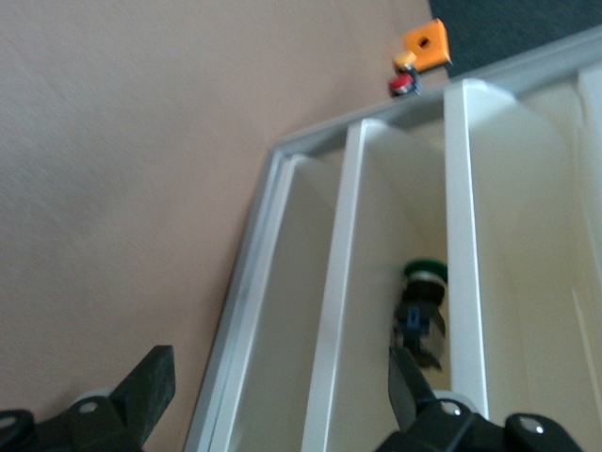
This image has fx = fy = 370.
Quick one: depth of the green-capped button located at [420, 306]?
From the viewpoint of this photo, the green-capped button located at [420, 306] is 10.5 inches away.
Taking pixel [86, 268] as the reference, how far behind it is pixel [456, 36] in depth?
The depth gap between pixel [86, 268] and the farther pixel [456, 36] is 45.2 inches.
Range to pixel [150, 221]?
The camera sees pixel [150, 221] at a depth of 8.2 inches.
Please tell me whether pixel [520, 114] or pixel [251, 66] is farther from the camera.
Between pixel [520, 114] and pixel [251, 66], the object deeper in the scene is pixel [251, 66].
